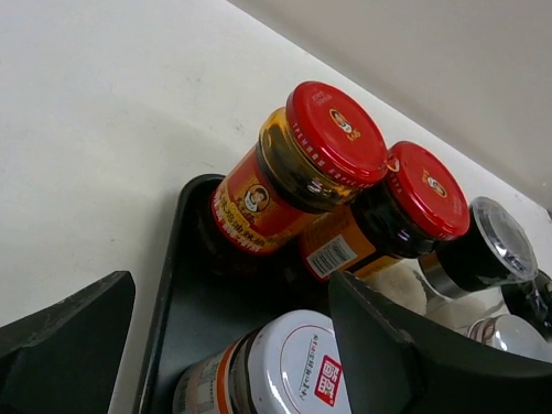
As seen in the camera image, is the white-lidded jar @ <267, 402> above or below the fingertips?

below

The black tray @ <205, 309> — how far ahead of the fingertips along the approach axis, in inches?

2.4

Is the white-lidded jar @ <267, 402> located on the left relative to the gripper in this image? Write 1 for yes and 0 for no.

0

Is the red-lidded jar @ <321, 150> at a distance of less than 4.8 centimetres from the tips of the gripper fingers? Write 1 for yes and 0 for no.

0

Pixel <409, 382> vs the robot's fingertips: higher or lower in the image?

lower

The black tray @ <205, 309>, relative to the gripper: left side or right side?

left

